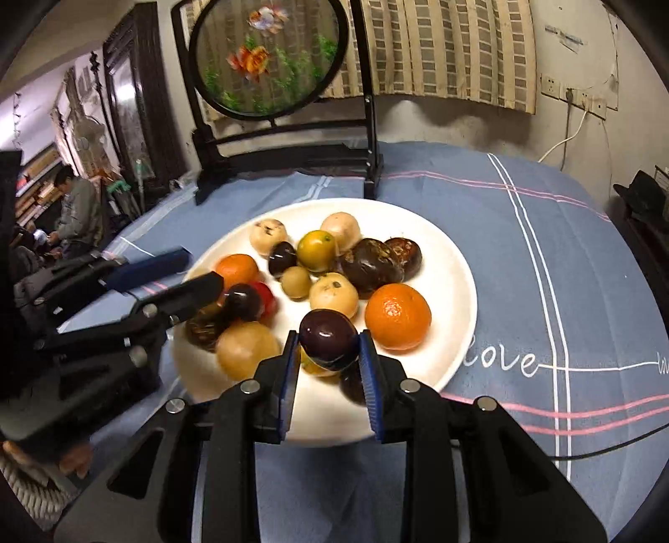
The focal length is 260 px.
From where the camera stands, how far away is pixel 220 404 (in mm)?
66

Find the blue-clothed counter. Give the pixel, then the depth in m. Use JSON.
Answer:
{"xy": [544, 259], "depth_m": 0.202}

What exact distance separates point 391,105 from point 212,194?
0.77 meters

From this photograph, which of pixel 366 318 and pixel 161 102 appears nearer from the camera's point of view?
pixel 366 318

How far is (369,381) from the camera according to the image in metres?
0.09

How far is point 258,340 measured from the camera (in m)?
0.16

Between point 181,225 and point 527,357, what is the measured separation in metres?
0.50

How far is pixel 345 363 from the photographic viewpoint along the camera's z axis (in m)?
0.12

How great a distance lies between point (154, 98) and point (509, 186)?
1.69m

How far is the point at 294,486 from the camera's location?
0.11 meters

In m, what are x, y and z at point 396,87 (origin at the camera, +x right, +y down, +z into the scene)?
(0.242, -0.688, 0.752)

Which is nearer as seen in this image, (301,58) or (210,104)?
(301,58)

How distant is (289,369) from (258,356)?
2.97 inches

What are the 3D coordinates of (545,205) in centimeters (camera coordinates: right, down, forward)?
(30.8, -9.7, 26.5)

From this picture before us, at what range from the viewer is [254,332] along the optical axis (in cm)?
16.4

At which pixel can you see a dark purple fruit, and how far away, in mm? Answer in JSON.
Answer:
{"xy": [329, 339], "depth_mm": 110}

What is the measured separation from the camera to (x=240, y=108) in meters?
0.37

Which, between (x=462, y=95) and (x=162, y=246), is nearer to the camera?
(x=162, y=246)

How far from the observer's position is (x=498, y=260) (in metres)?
0.22
